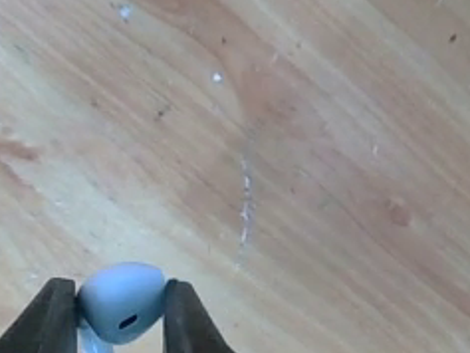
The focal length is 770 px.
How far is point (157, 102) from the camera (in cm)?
20.9
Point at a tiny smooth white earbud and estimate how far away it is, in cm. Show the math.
Position in the image: (123, 296)
Edges: (77, 293), (139, 336)
Span in the image = sqrt((139 - 77)^2 + (336 - 293)^2) = 75 px
Physical span ≈ 1.4 cm
Depth = focal length * physical span / span in the image = 770 * 1.4 / 75 = 14.4 cm
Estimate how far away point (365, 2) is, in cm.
19.6
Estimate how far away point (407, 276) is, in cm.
22.3
